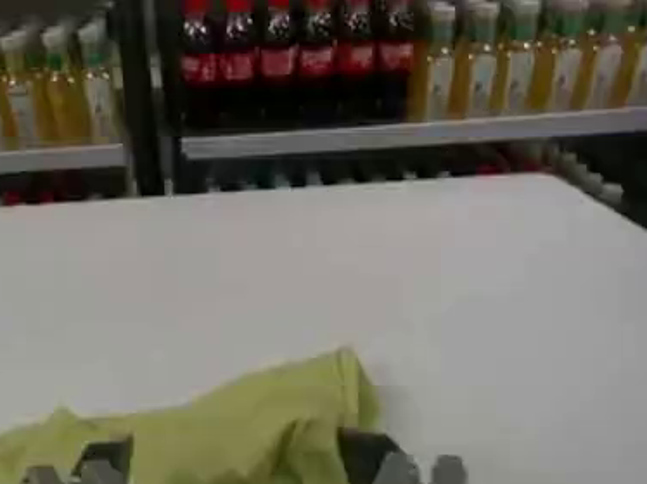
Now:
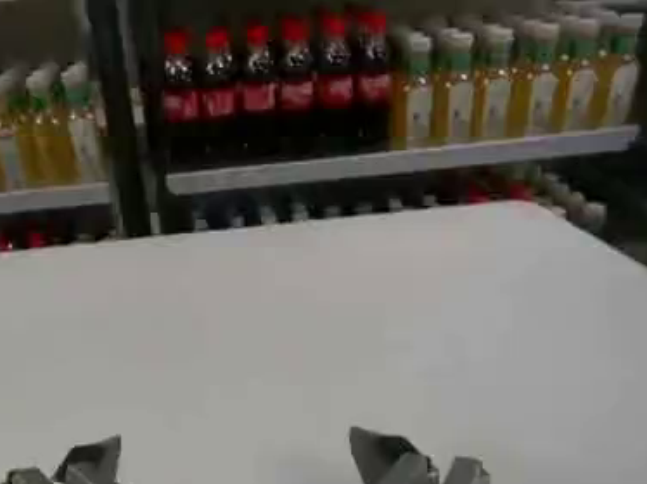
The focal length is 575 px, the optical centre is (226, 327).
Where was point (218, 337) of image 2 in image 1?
[232, 296]
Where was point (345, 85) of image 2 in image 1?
[365, 53]
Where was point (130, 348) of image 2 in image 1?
[145, 303]
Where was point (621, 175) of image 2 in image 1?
[642, 156]
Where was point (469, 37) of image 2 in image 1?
[495, 7]
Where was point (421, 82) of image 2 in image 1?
[443, 52]
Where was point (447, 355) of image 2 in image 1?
[457, 321]
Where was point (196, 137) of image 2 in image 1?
[212, 101]
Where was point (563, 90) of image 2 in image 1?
[587, 66]
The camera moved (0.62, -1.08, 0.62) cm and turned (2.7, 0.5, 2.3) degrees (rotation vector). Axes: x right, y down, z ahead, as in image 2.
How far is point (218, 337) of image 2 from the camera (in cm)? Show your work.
In image 1: (232, 296)
Lens distortion: small
With the camera's turn undone = (232, 296) rotated by (-2.7, -0.5, -2.3) degrees = (226, 323)
Parallax in y = 323 - 337 = -14 px
Pixels from centre = 323 - 327 = -4 px
Depth = (focal length × move down - pixels from centre × move ahead) / parallax = (575 × (-1.08) - (-4) × 0.62) / (-14) = (-621 - (-2.48)) / (-14) = -618.52 / (-14) = 44.2 cm
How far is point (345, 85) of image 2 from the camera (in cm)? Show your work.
In image 1: (365, 53)
Lens distortion: small
With the camera's turn undone = (365, 53) rotated by (-2.7, -0.5, -2.3) degrees = (347, 81)
Parallax in y = 81 - 85 = -4 px, too small to triangulate
Depth ≈ 104.1 cm
